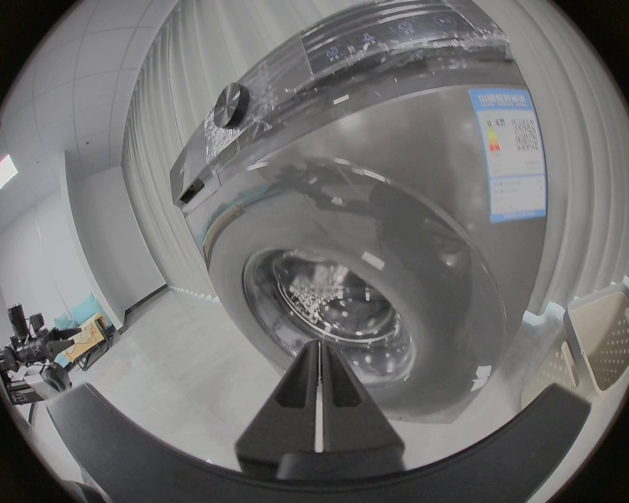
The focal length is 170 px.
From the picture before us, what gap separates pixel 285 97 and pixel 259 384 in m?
0.925

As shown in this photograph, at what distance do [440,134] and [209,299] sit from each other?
213.9 centimetres

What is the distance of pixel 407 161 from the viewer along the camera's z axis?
12.1cm

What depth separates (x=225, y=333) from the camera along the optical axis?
41.67 inches

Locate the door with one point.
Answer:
(340, 307)

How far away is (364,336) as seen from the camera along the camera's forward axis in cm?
37.0

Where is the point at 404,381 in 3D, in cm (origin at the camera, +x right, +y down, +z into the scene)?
(16.6, 24.2, 24.4)

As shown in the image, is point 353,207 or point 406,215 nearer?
point 406,215

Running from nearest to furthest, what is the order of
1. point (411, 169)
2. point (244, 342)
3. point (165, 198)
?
point (411, 169) < point (244, 342) < point (165, 198)

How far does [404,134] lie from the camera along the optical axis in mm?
111

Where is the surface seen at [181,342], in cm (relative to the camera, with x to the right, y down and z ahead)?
(-107.5, 73.9, 106.0)

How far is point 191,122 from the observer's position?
751 mm

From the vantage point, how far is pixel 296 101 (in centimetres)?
12.8

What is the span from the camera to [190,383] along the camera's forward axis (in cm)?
66.7

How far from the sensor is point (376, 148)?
0.127m

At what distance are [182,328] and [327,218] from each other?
178.8 cm

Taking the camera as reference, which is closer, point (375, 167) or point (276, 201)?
point (375, 167)

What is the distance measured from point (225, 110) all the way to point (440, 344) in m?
0.412
